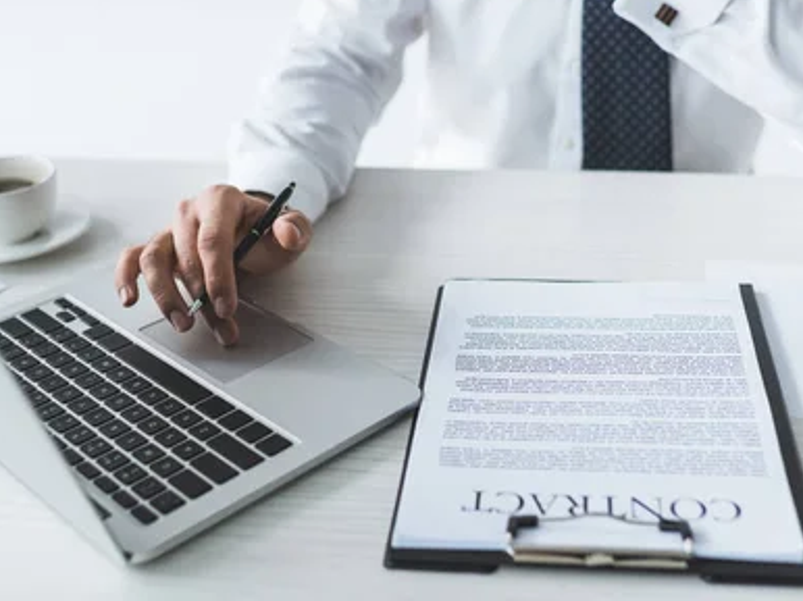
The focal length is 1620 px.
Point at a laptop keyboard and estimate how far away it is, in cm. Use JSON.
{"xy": [130, 412], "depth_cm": 96.1}
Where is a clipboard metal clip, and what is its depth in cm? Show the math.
Pixel: (602, 556)
Endpoints: (506, 541), (693, 547)
Size in pixels = √((693 − 506)² + (547 − 541)²) = 187 px
Physical size ≈ 9.7 cm
Depth = focal length × physical size ÷ size in pixels = 1620 × 9.7 ÷ 187 = 84.0 cm
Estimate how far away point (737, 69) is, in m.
1.346
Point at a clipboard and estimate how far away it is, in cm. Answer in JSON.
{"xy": [668, 527], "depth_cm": 84.7}
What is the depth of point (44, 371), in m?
1.012
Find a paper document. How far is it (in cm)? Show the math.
Pixel: (596, 423)
Endpoints: (421, 406), (774, 435)
Size in pixels = √((774 − 421)² + (435 − 406)²) = 354 px
Physical size ≈ 20.6 cm
Depth = focal length × physical size ÷ size in pixels = 1620 × 20.6 ÷ 354 = 94.3 cm
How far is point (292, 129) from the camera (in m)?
1.374
